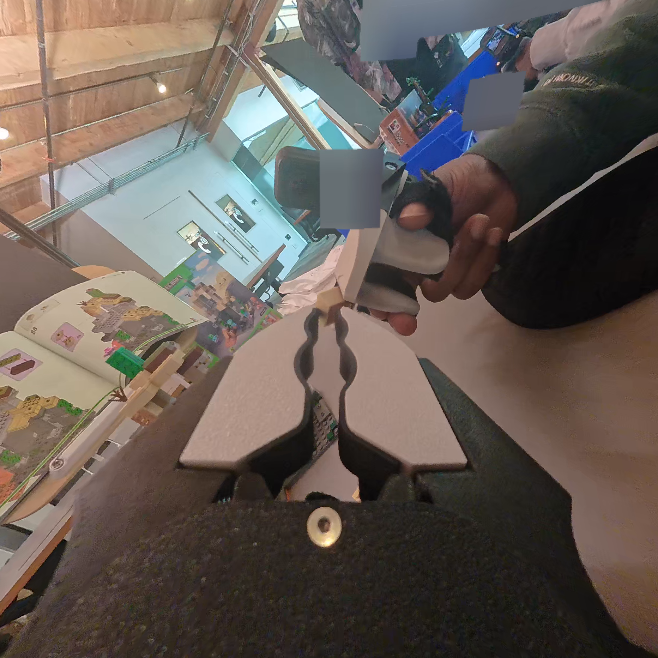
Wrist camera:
how far away is the spot at (628,620) from the camera in this shot
[millimetres] Number only.
104
Hey, which is nearer the camera, the spot at (487,238) or the spot at (77,238)?
spot at (487,238)
Could you estimate how far the spot at (134,402) is from the camera in millimetres? Number only.
274
Measure the spot at (193,60) to the spot at (95,203), straight line. [millimetres] Number only.
2650
Camera distance of the spot at (95,203) in millimetres? Number only.
4242
Let me know the depth of the spot at (650,111). [millimetres] Number only.
199
the depth at the spot at (193,60) in millimetres? Number only.
4381
how far between the spot at (487,238) and the spot at (650,111)
[millimetres] Number only.
150
